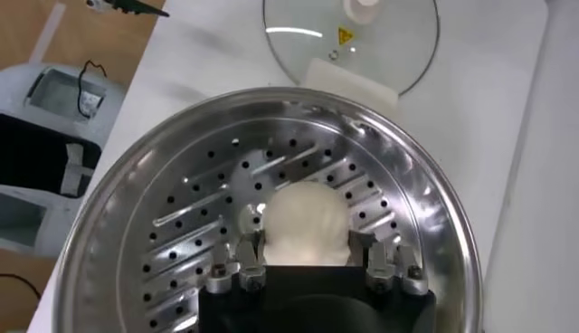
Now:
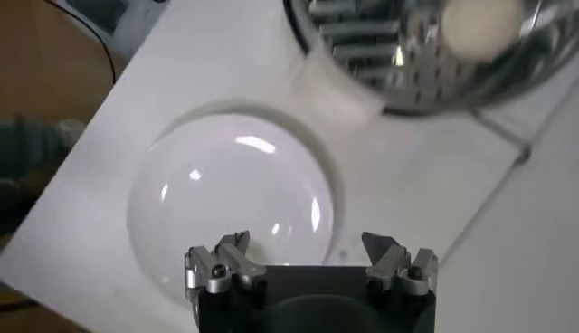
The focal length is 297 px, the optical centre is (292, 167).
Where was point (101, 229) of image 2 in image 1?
out of view
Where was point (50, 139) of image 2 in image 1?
out of view
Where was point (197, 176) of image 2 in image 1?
out of view
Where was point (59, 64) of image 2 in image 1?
out of view
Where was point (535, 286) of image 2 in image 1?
out of view
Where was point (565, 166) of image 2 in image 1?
[525, 293]
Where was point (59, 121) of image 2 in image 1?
out of view
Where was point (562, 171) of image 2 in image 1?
[524, 300]
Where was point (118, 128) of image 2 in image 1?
out of view
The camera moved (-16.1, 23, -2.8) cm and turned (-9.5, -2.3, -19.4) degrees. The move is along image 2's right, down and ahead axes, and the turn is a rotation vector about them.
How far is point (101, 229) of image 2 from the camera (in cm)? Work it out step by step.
Match in image 1: out of view, so can't triangulate
Depth ≈ 46.1 cm
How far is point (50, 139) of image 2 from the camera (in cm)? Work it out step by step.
Match in image 1: out of view, so can't triangulate
Depth ≈ 103.6 cm
